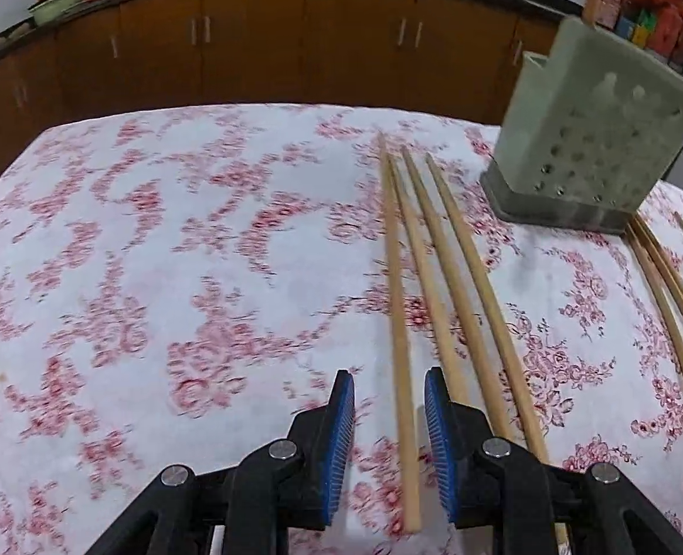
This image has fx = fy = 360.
> So how far away from us is the grey-green perforated plastic utensil holder at [595, 137] in this picture? I need it in millimeters. A rough figure will do.
I'd say 165 millimeters.
> Estimate depth: the floral-clothed worktop at [156, 283]. I need it in millimeters. A rough figure will do.
Estimated at 171 millimeters.
> Depth reading at pixel [312, 249]? I need it in millimeters. A rough figure will do.
I'd estimate 191 millimeters.
> Camera-to-pixel [284, 391] range? I need it in millimeters. A rough figure will do.
It's roughly 139 millimeters from the lens.
> Which one is closer up, the pale wooden chopstick at [400, 331] or pixel [393, 33]?
Closer: the pale wooden chopstick at [400, 331]
> Estimate how far from the lens pixel [587, 223] is. I need it in millimeters. A rough figure will do.
219 millimeters, roughly.
> Depth-wise, pixel [107, 358] or pixel [374, 152]: which comes first?
Pixel [107, 358] is nearer the lens.
